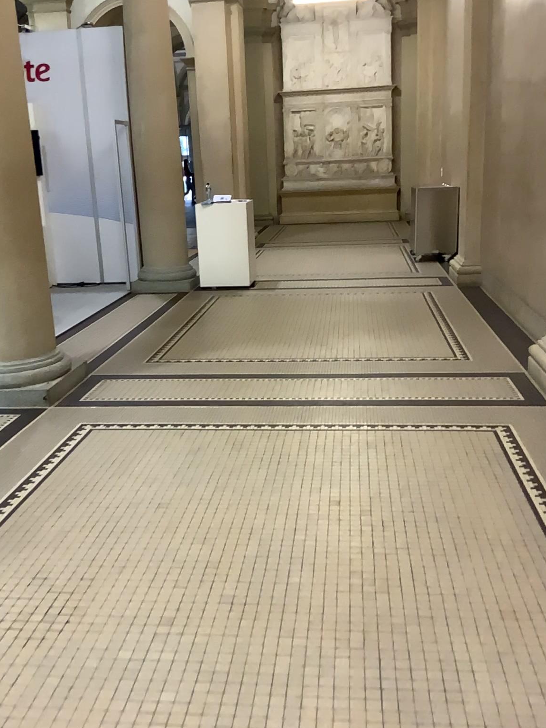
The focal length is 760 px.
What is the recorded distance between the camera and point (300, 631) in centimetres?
243

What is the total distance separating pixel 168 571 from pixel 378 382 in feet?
7.50

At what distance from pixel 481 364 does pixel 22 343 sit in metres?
2.97

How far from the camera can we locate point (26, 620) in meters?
2.54

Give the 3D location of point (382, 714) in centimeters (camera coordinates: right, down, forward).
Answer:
(29, 94, 206)

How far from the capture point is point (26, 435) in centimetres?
423

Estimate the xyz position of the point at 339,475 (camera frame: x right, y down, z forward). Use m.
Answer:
(0.31, 0.53, 3.60)

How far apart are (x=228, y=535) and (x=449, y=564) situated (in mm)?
870

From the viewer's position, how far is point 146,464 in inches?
150

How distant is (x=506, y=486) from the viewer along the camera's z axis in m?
3.39

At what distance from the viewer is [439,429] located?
4100 millimetres

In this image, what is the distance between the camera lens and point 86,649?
2379mm

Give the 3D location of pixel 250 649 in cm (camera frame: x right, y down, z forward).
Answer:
(-7, 88, 235)

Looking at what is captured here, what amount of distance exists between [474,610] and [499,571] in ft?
0.90

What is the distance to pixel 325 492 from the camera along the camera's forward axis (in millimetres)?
3415

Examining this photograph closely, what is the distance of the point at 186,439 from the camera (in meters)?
4.14
